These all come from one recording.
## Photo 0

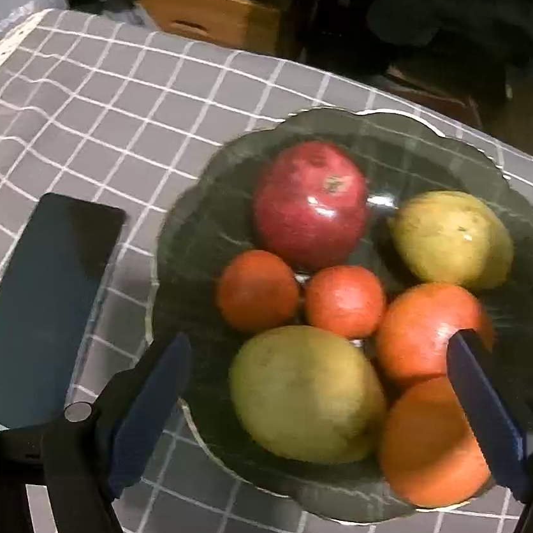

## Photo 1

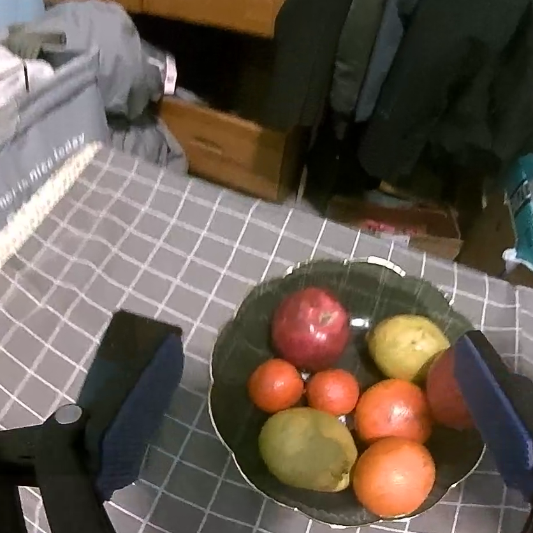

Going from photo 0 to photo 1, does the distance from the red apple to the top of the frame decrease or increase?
Increase.
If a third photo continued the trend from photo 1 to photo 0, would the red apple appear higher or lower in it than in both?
Higher.
